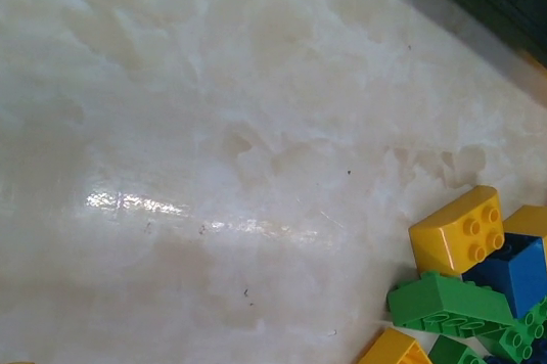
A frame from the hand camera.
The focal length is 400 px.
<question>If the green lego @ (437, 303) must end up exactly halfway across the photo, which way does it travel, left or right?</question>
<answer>Left</answer>
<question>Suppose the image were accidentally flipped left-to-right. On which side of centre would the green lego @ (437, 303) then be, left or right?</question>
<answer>Left</answer>
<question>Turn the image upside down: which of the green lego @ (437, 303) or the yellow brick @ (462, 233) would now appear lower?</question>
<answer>The yellow brick</answer>
